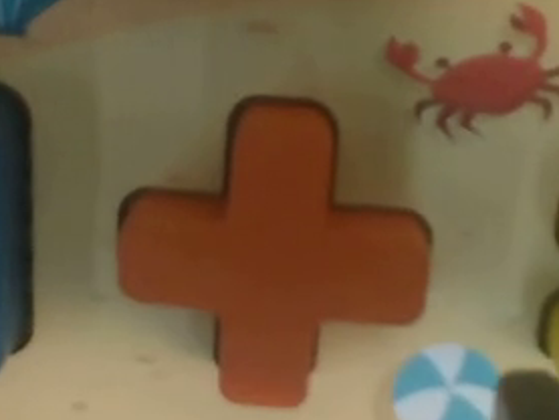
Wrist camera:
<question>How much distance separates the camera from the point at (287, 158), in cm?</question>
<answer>13 centimeters.</answer>
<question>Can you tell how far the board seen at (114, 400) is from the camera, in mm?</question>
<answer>Roughly 151 millimeters from the viewpoint.</answer>
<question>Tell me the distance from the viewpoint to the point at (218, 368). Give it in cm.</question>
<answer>Estimated at 14 centimeters.</answer>
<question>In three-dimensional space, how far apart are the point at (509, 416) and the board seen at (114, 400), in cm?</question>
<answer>My estimate is 6 centimeters.</answer>
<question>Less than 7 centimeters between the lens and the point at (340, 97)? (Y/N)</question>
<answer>N</answer>
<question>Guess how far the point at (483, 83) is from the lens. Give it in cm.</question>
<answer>I'd estimate 13 centimeters.</answer>
